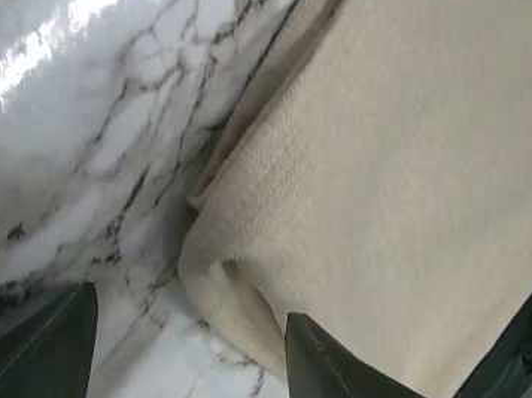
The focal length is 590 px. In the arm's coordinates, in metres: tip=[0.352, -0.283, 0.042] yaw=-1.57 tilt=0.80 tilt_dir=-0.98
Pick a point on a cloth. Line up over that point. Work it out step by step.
Cloth: pixel (420, 146)
Where the gripper would land: (137, 289)
Gap right in the picture ~ 0.128 m
Gap up in the picture ~ 0.018 m
Picture right, in the arm's axes = (cos(yaw), sin(yaw)) = (cos(-1.57), sin(-1.57)) = (0.001, -1.000)
Picture up, in the arm's axes = (-sin(yaw), cos(yaw)) = (1.000, 0.001)
Move = gap right * picture right + gap up * picture up = 0.128 * (0.001, -1.000) + 0.018 * (1.000, 0.001) = (0.018, -0.128) m
New position = tip + move = (0.352, -0.283) + (0.018, -0.128) = (0.370, -0.411) m
Length of the move = sqrt(0.018**2 + (-0.128)**2) = 0.129 m
Lined up already (within 0.02 m)? 0.129 >= 0.02, so no
